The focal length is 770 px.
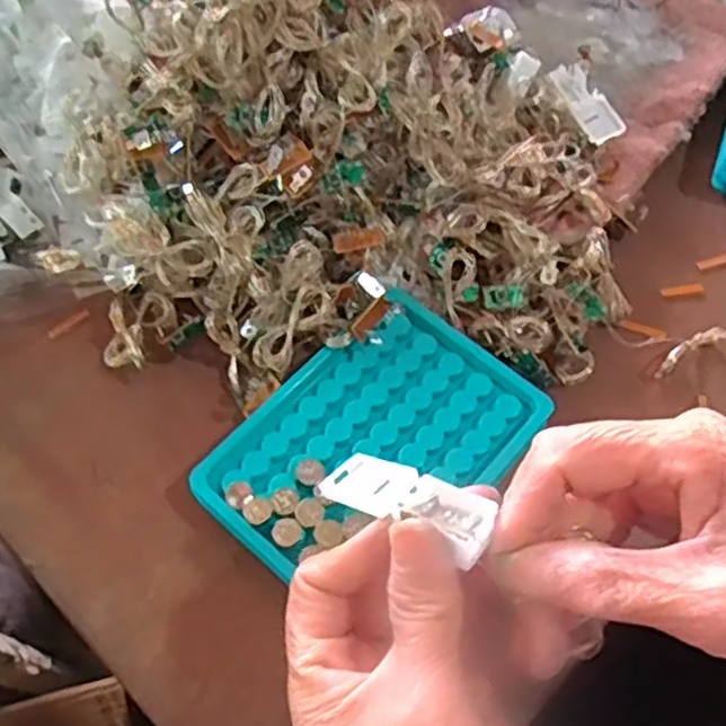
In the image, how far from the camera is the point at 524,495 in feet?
0.69

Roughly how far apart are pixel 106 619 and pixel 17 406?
114mm

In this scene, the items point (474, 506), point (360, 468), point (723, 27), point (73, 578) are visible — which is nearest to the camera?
point (474, 506)

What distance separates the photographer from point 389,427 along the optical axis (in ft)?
1.09

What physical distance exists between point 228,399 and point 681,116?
11.77 inches

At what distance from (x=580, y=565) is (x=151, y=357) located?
23.7 cm

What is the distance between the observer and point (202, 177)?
38.0cm

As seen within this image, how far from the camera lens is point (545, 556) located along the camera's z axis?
0.21m

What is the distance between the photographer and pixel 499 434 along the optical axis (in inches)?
13.08

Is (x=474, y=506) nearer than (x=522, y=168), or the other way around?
(x=474, y=506)

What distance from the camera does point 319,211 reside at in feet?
1.21

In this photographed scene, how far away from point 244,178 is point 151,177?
42 millimetres

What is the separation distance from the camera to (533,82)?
0.41m

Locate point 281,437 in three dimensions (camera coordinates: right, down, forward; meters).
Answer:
(-0.035, 0.032, 0.332)

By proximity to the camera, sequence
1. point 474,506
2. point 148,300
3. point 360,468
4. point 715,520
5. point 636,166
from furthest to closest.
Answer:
point 636,166 > point 148,300 > point 360,468 > point 474,506 > point 715,520

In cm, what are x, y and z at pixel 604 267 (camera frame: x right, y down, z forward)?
(11.9, -4.7, 37.8)

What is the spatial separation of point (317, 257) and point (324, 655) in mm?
176

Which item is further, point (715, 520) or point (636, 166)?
point (636, 166)

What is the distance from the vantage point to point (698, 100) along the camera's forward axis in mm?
439

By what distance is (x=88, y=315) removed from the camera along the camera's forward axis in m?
0.39

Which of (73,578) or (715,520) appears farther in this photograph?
(73,578)

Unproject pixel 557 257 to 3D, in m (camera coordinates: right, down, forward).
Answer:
(0.093, -0.050, 0.368)

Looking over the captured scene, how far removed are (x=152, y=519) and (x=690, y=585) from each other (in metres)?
0.23
